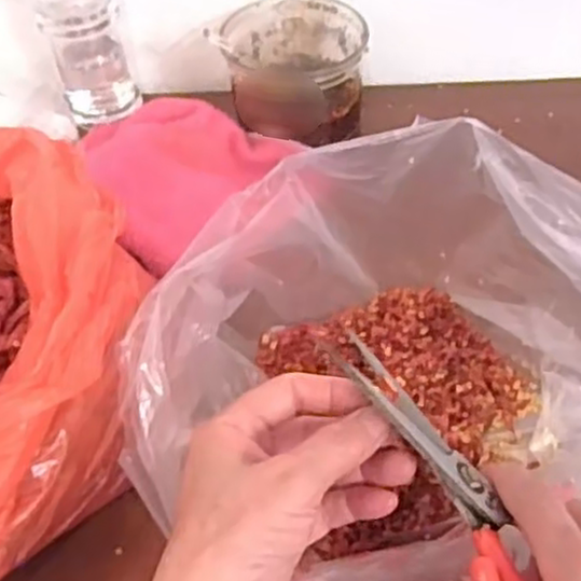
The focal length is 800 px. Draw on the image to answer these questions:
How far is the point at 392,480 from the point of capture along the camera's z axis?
13.22 inches

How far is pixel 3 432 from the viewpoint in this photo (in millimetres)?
324

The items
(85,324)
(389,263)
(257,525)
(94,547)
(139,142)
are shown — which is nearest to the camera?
(257,525)

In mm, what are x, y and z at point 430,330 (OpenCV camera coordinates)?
(80, 23, 453)

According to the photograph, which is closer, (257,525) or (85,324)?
(257,525)

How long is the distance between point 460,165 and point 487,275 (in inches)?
2.64

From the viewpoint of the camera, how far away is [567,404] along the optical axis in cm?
41.6

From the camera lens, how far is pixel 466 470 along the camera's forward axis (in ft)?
1.083

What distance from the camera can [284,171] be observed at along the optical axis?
0.402m

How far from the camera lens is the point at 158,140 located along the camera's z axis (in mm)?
568

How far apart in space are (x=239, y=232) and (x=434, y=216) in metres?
0.121

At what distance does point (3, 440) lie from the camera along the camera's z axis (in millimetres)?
324

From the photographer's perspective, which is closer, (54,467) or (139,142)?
(54,467)

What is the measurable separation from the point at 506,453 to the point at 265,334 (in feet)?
0.491

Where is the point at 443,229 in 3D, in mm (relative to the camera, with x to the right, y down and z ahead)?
(87, -35, 447)

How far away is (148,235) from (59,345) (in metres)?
0.168

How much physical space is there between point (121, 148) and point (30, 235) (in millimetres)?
188

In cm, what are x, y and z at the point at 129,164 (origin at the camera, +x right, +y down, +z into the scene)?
(-10.8, -8.5, 54.2)

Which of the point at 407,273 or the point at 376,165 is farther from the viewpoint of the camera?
the point at 407,273

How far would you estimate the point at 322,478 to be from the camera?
11.90 inches

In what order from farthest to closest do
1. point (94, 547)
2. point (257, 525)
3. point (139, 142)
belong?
point (139, 142) > point (94, 547) > point (257, 525)

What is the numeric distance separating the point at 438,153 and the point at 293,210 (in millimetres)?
81

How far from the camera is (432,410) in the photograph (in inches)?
15.94
